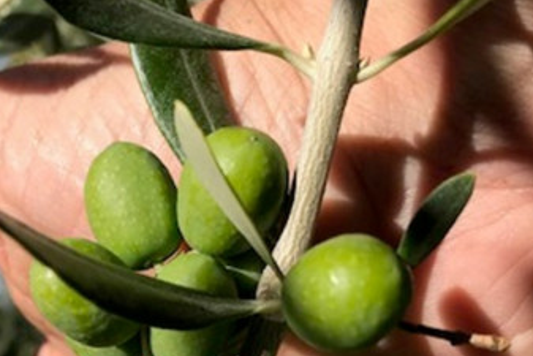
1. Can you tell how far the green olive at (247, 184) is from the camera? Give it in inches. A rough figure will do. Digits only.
11
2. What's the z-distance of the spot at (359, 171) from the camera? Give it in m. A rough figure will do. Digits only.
0.38
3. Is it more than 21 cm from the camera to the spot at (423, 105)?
Yes
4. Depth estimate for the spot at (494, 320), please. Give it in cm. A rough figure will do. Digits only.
39
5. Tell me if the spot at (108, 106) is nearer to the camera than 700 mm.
Yes
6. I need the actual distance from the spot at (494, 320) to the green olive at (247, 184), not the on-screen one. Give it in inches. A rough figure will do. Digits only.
5
